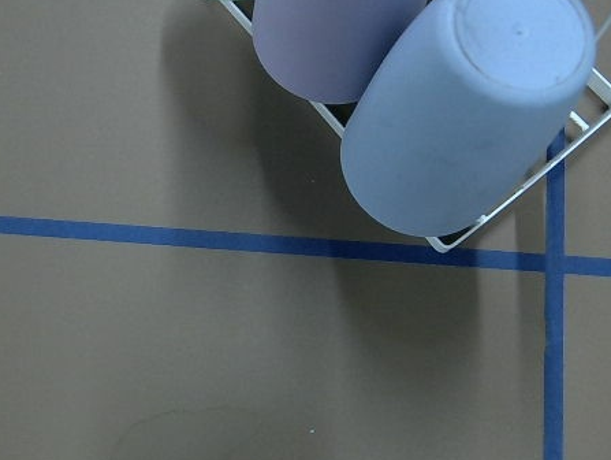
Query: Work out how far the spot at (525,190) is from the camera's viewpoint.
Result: roughly 35.4 centimeters
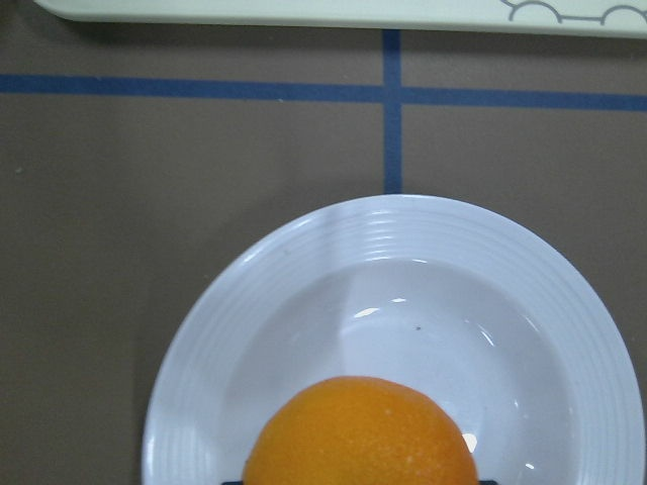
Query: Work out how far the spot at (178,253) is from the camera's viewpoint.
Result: roughly 22.8 centimeters
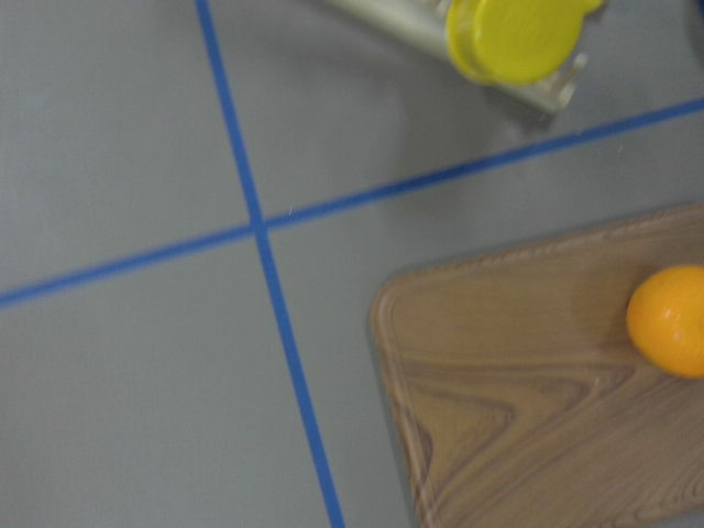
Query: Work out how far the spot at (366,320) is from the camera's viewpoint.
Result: roughly 39.5 centimeters
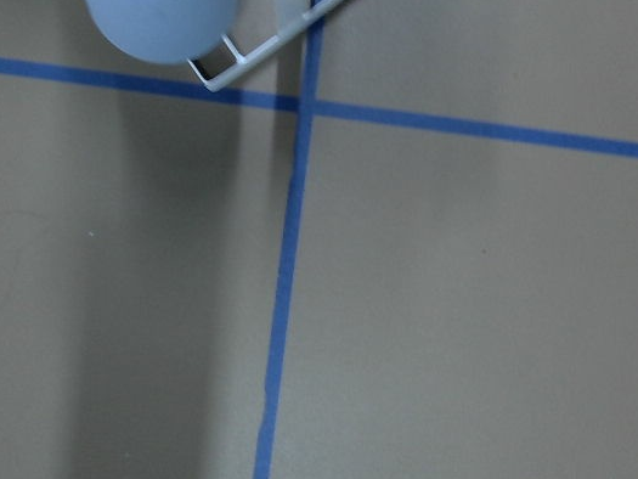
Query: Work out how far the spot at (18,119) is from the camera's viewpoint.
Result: roughly 35.4 centimeters
